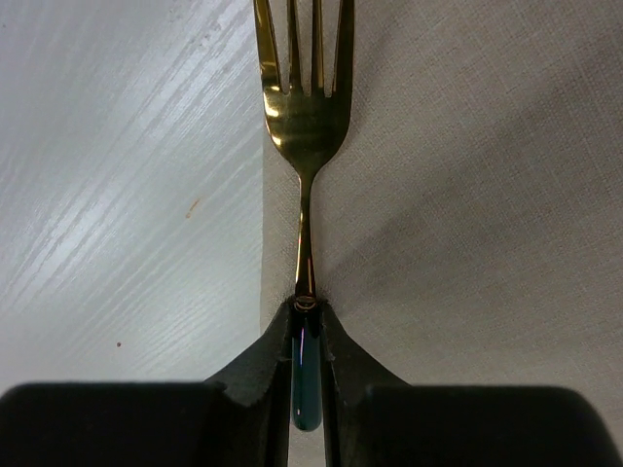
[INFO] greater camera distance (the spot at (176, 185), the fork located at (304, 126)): the spot at (176, 185)
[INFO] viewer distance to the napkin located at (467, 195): 125 mm
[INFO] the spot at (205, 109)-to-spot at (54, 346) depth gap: 85 mm
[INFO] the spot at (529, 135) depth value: 113 mm
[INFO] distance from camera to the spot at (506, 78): 106 mm
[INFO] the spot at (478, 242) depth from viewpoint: 134 mm
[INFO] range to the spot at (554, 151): 114 mm
